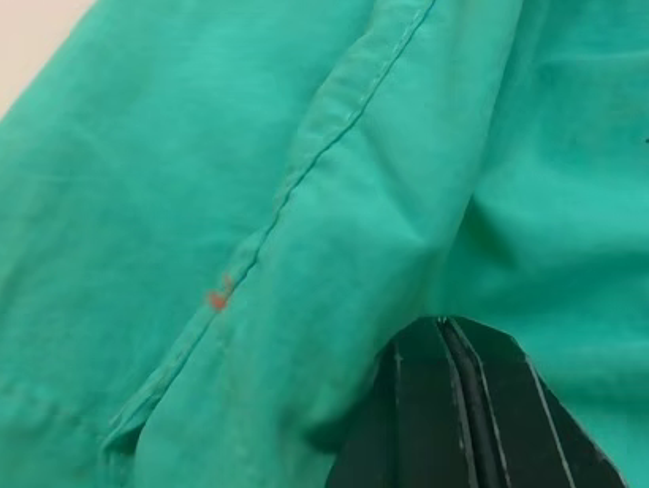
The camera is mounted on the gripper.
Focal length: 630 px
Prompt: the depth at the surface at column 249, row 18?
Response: about 4 in

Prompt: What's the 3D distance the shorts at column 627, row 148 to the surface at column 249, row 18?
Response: about 3 in

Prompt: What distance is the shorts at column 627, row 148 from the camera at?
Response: about 4 in

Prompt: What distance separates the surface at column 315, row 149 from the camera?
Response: about 3 in

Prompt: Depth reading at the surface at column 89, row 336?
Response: about 3 in

